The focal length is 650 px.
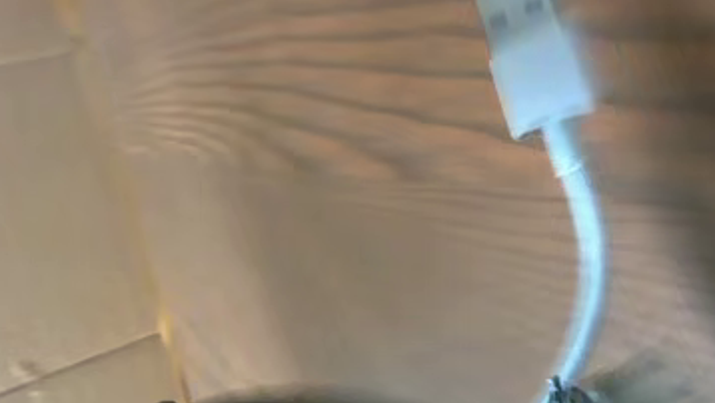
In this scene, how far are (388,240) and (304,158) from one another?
0.068 m

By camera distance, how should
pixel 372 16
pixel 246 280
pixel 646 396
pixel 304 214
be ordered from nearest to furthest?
pixel 646 396
pixel 372 16
pixel 304 214
pixel 246 280

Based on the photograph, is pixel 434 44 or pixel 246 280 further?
pixel 246 280

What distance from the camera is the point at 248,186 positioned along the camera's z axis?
1.230 ft

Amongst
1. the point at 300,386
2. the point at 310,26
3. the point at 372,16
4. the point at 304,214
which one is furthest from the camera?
the point at 300,386

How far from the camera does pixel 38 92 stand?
762mm

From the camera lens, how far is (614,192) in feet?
0.474

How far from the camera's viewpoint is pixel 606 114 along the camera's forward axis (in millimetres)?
141

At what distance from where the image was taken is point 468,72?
176mm

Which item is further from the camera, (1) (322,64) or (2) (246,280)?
(2) (246,280)

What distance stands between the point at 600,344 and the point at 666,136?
0.059 metres

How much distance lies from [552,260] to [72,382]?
0.807 m

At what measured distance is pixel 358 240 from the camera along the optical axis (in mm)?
268

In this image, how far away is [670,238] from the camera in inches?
5.32

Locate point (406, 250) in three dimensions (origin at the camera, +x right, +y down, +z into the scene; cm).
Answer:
(1.8, 1.8, 23.5)

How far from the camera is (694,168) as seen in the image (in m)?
0.126

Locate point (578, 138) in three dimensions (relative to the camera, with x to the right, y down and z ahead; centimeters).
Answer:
(5.1, -1.4, 14.9)

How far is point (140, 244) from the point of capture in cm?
84.2

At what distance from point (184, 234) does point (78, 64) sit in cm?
33.6

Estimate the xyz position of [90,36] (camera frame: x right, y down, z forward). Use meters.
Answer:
(-0.286, -0.177, 0.699)

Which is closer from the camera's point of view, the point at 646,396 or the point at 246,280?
the point at 646,396

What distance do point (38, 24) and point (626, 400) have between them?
30.71 inches

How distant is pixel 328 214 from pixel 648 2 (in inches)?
7.08
